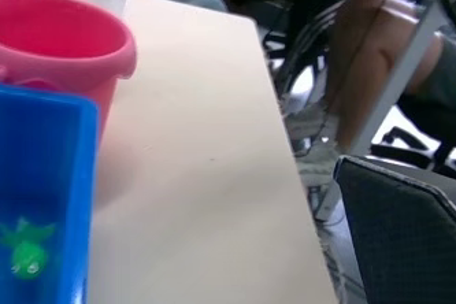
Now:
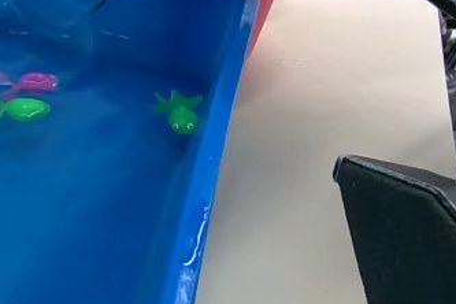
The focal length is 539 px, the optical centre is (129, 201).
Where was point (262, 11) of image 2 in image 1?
[103, 114]
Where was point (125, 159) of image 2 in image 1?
out of view
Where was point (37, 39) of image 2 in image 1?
out of view
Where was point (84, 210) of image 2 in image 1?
out of view
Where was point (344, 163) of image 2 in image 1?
on the gripper
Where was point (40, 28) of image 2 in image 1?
out of view
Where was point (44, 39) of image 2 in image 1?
out of view
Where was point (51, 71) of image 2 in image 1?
out of view
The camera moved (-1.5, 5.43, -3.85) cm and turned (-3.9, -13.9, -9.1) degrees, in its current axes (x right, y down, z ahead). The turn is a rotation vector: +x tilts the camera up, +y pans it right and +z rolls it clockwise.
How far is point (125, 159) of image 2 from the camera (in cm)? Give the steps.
Same point in image 1: out of view, so can't triangulate
Estimated depth ~ 29.8 cm
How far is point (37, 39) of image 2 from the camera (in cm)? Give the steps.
Same point in image 1: out of view, so can't triangulate
Estimated depth ~ 36.7 cm
